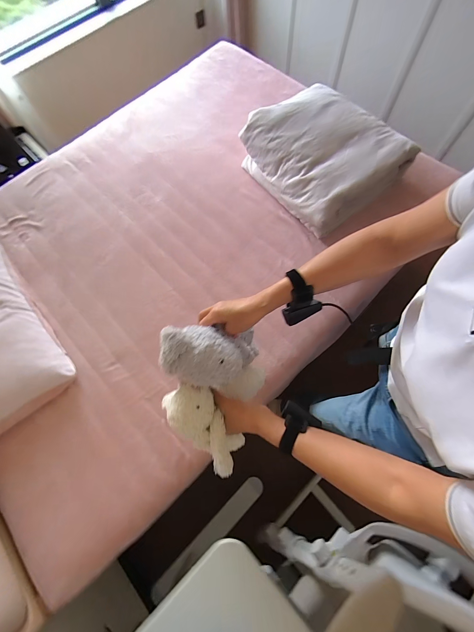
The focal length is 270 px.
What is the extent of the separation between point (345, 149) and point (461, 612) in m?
1.238

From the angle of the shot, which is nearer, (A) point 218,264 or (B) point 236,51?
(A) point 218,264

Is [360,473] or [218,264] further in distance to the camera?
[218,264]

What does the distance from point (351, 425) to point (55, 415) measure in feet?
2.978

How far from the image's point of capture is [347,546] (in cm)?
65.6

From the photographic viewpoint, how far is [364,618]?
485 mm

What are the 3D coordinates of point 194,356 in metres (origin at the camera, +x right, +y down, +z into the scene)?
(-0.069, 0.065, 0.428)

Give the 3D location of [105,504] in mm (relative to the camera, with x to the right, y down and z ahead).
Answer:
(-374, 538, 757)

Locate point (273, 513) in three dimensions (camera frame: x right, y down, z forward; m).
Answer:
(0.157, 0.851, 1.148)

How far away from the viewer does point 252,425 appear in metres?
0.451

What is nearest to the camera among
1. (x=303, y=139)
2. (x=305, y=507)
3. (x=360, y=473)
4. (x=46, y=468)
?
(x=360, y=473)

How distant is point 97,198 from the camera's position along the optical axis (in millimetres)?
1164

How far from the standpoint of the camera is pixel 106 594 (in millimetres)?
921

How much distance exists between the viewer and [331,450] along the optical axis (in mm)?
396

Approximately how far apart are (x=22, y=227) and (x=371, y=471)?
1.501 m

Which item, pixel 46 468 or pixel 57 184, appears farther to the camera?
pixel 57 184

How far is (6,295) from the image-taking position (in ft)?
3.135

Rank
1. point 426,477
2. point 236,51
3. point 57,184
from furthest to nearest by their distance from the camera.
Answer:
point 236,51 > point 57,184 > point 426,477

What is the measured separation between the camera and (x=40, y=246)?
110.9 centimetres

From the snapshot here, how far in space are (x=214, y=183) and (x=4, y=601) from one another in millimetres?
1502

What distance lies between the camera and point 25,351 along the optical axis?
0.851m

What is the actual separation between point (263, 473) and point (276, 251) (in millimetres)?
991

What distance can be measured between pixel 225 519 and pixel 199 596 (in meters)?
0.625
